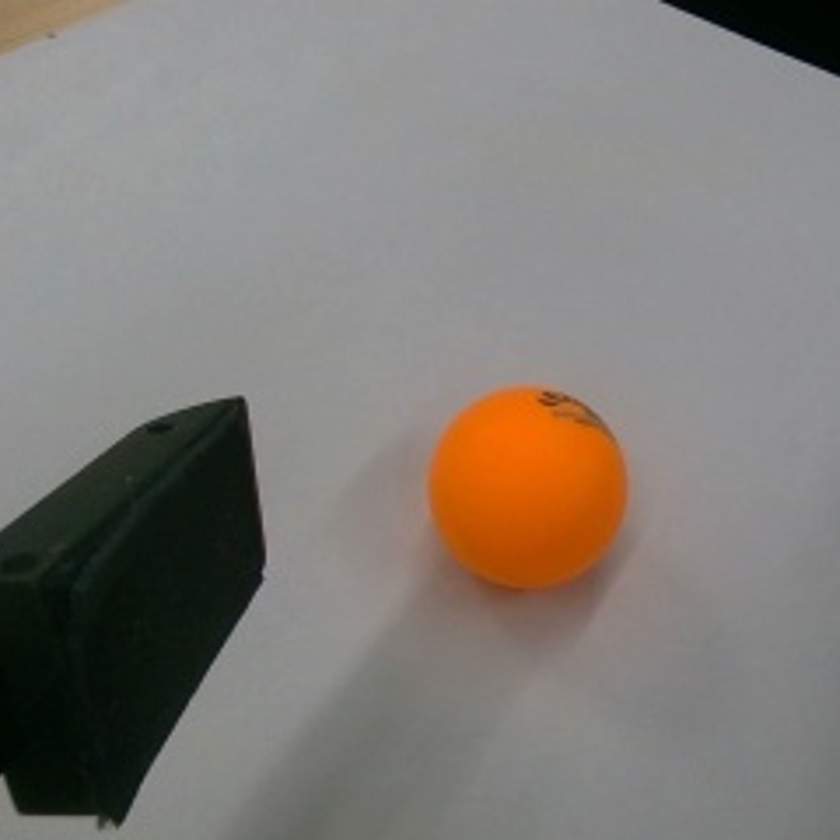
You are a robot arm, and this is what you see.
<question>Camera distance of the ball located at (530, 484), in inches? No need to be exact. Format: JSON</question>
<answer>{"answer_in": 5}</answer>
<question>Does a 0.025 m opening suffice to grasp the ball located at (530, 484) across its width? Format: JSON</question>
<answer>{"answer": false}</answer>
